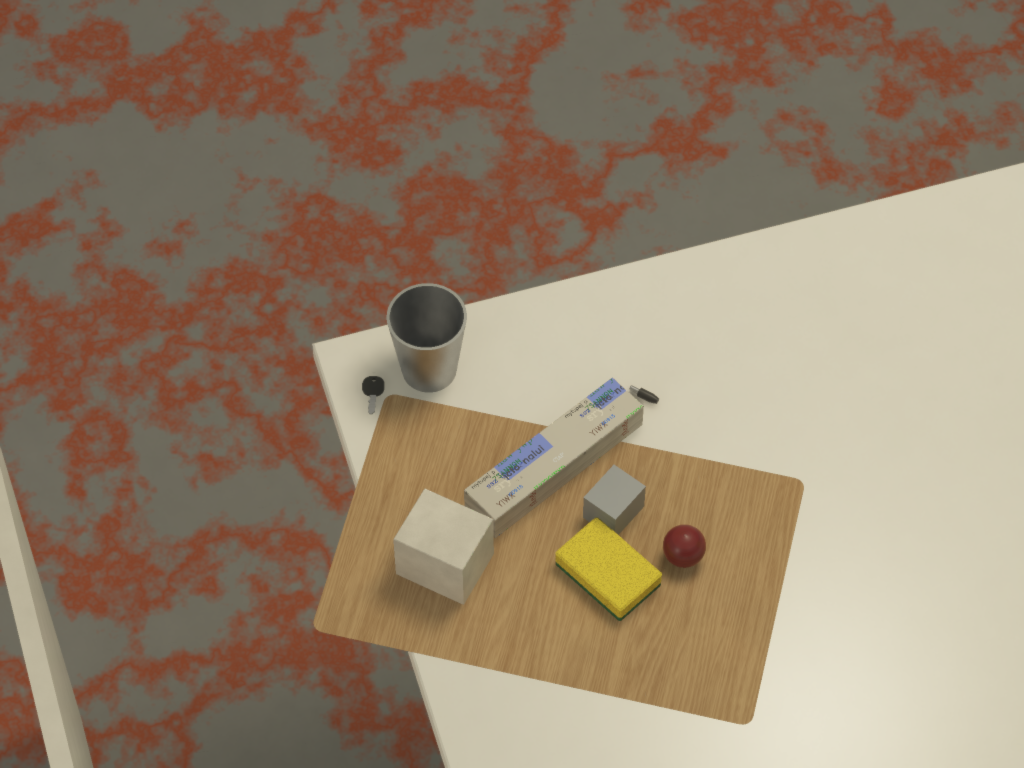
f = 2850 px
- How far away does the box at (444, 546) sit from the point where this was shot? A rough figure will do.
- About 2.7 m.
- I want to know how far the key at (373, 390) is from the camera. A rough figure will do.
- About 2.9 m.
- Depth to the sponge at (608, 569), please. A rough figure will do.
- About 2.8 m.
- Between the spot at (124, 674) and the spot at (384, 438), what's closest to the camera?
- The spot at (384, 438).
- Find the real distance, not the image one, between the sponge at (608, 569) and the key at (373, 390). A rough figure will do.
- About 0.3 m.
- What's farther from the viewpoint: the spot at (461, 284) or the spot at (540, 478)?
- The spot at (461, 284).
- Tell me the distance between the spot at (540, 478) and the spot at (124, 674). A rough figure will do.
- About 0.9 m.
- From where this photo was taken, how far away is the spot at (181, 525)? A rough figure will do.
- About 3.7 m.
